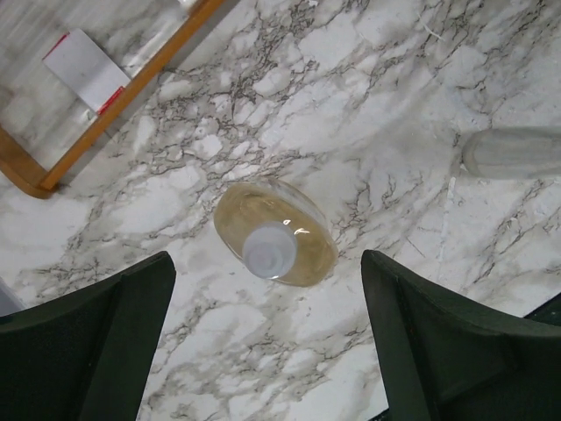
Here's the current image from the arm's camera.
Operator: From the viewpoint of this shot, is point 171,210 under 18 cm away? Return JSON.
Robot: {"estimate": false}
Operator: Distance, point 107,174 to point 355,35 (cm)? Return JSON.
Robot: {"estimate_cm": 29.6}
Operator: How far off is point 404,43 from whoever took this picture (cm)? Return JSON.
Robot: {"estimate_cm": 33.5}
